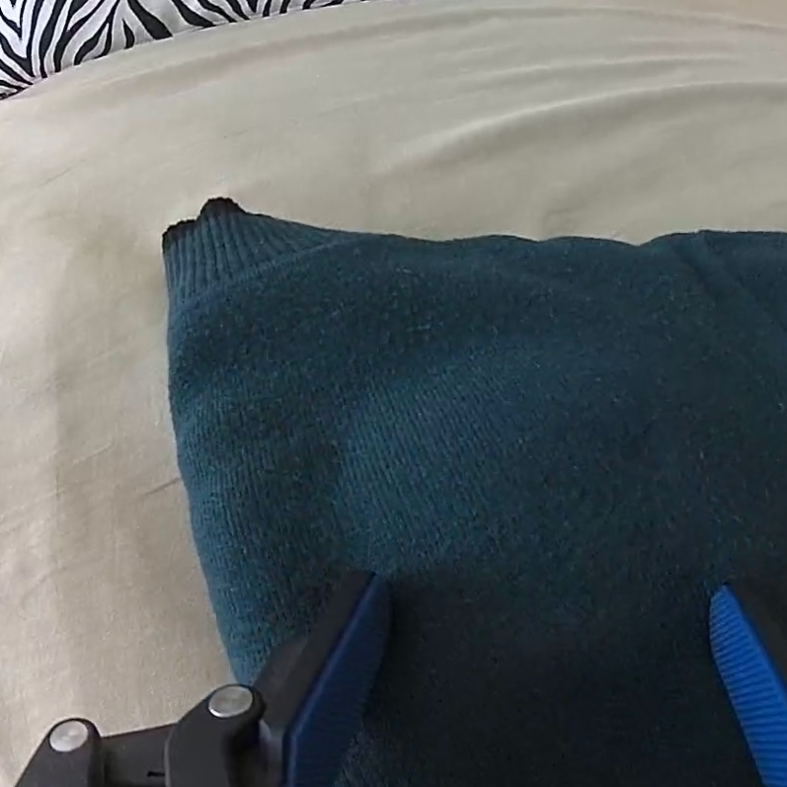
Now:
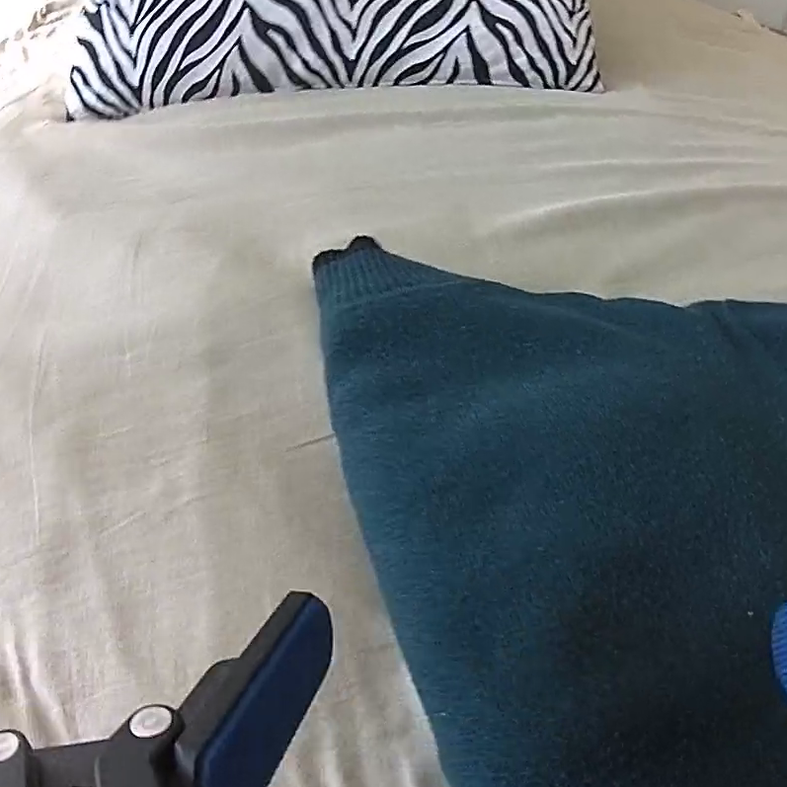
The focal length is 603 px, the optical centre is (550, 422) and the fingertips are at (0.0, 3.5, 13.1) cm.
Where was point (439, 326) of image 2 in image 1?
[304, 315]
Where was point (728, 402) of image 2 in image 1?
[708, 392]
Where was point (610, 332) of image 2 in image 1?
[541, 293]
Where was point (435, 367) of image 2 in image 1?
[301, 380]
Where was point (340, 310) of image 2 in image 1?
[184, 308]
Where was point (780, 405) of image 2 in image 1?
[778, 384]
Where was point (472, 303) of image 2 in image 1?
[348, 275]
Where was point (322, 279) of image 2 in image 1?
[170, 265]
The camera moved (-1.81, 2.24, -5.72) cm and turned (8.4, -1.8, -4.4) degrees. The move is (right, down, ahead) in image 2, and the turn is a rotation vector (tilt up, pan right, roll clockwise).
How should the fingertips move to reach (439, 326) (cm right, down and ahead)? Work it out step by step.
Match in image 1: (304, 315)
Lens distortion: too large to triangulate
Depth: about 21.0 cm
Right of the camera = (x - centre x) * depth / focal length = (439 - 550) * 21.0 / 603 = -3.9 cm
Down from the camera = (y - centre y) * depth / focal length = (326 - 422) * 21.0 / 603 = -3.3 cm
Offset = (right, down, depth) - fingertips = (-3.9, -3.3, 21.0) - (0.0, 3.5, 13.1) = (-3.9, -6.8, 7.9) cm
Would the fingertips close on that exact spot? no
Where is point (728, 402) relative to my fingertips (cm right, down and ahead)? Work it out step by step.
Match in image 1: (708, 392)
Lens distortion: small
Corrected for the turn = (708, 392) rotated by (-8.4, 1.8, 4.4) degrees = (728, 494)
Parallax in y = 494 - 402 = 92 px
Pixels from centre = 494 - 422 = 72 px
Depth = (focal length * move down - pixels from centre * move ahead) / parallax = (603 * 2.24 - 72 * (-5.72)) / 92 = (1350.72 - (-411.84)) / 92 = 1762.56 / 92 = 19.2 cm
Right of the camera: about 5.8 cm
Down from the camera: about -0.7 cm
Offset = (right, down, depth) - fingertips = (5.8, -0.7, 19.2) - (0.0, 3.5, 13.1) = (5.8, -4.2, 6.1) cm
Would the fingertips close on that exact spot? no
